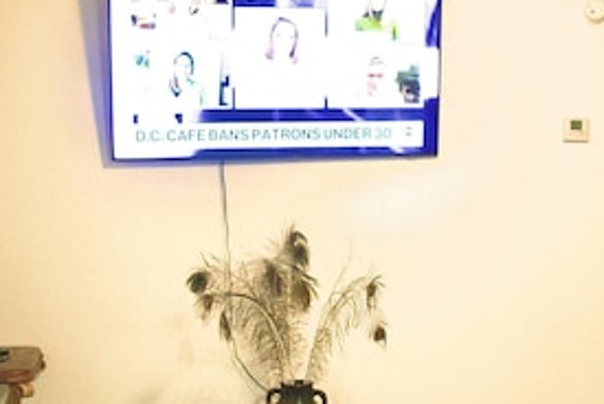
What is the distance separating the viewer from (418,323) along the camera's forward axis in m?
5.17

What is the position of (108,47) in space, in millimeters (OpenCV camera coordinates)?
(-836, -672, 4915)

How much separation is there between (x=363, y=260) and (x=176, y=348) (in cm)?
94

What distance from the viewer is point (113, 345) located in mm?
5051

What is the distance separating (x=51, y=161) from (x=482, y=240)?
2.00 meters

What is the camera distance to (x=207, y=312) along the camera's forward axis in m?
5.08

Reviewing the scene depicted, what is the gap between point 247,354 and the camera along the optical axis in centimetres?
509

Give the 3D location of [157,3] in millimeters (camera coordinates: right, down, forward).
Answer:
(-617, -851, 4832)

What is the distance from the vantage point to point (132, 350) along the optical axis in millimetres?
5056

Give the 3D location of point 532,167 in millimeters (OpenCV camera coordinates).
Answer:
(1100, -163, 5223)

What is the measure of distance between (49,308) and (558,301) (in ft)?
7.77

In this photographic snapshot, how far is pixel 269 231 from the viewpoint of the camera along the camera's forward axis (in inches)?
201

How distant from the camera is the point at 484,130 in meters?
5.19

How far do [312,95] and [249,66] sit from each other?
31 cm

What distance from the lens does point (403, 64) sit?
16.2 ft

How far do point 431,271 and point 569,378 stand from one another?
869mm

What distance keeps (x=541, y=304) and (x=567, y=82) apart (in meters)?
1.07

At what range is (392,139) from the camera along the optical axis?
16.5ft
